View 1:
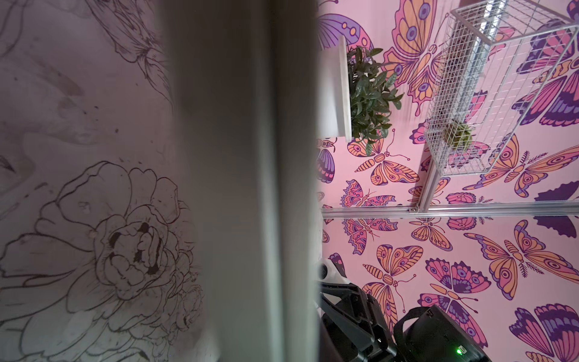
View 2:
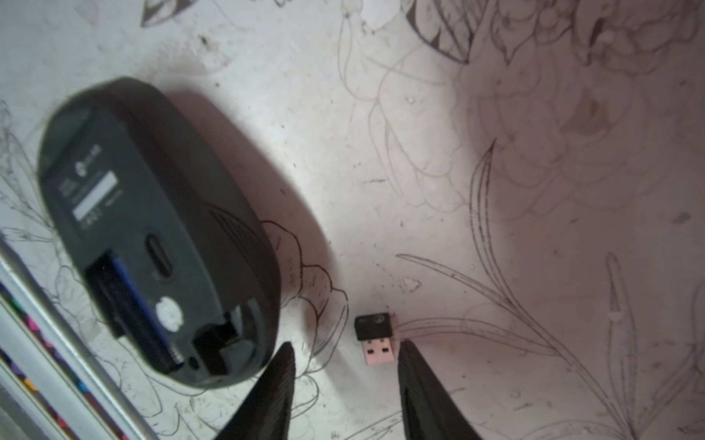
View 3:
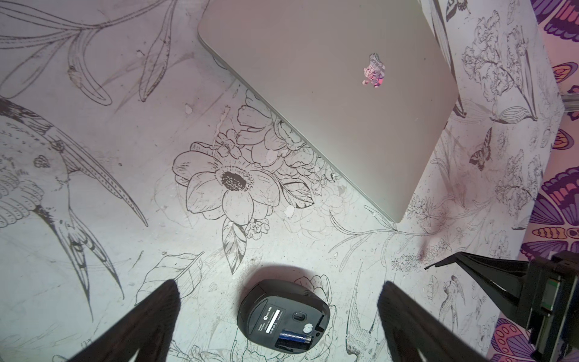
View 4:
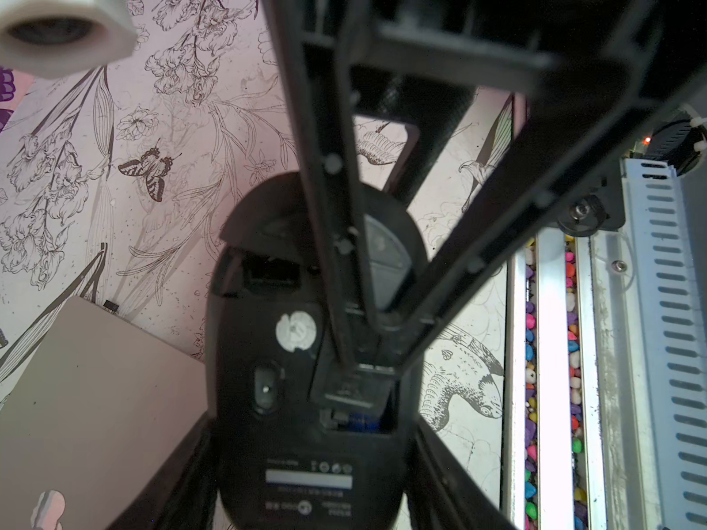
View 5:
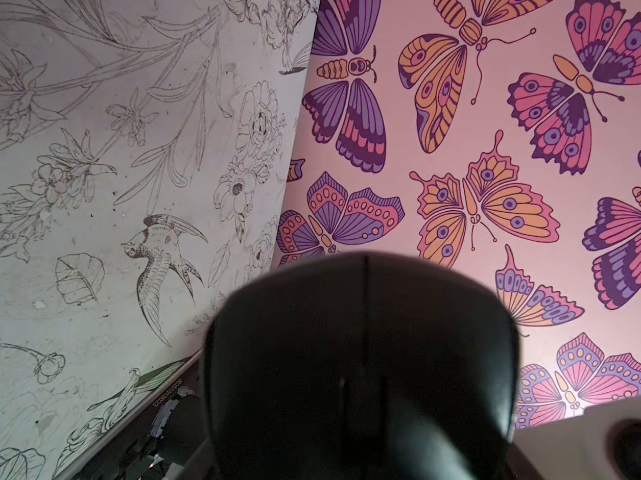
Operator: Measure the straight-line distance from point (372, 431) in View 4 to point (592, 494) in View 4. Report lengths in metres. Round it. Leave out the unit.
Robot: 0.25
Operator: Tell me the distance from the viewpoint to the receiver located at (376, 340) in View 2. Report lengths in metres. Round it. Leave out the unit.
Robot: 0.10
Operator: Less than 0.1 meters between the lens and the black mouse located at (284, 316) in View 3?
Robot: No.
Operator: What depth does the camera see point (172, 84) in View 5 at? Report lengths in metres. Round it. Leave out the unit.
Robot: 0.29
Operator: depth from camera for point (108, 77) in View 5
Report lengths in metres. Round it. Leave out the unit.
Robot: 0.24
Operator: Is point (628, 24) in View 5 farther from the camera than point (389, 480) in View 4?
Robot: Yes.
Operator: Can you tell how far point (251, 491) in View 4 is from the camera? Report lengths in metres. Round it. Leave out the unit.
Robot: 0.08
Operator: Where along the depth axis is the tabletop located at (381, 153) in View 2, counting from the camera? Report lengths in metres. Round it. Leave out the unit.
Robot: 0.09
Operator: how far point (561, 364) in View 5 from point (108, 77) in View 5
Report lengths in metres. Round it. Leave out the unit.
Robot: 0.72
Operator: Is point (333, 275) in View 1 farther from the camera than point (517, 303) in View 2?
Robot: Yes.
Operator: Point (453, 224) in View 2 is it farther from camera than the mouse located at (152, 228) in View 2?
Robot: Yes.
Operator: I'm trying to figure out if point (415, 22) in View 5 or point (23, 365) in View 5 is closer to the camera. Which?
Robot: point (23, 365) in View 5
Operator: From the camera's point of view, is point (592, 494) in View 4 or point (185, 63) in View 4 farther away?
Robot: point (185, 63) in View 4
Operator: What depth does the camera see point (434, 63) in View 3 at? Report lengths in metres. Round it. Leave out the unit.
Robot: 0.27
